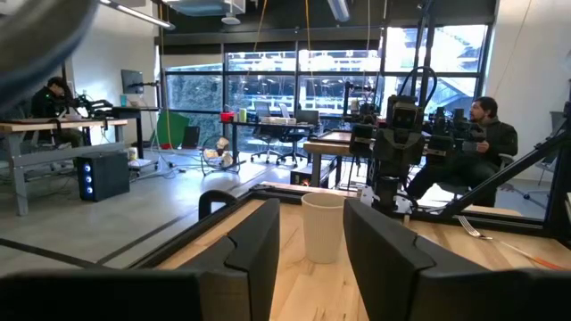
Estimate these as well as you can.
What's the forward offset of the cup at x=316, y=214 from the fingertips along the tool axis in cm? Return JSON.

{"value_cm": 33.8}

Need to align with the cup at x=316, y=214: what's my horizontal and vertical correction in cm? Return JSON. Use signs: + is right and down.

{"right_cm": 3.7, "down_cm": 19.5}

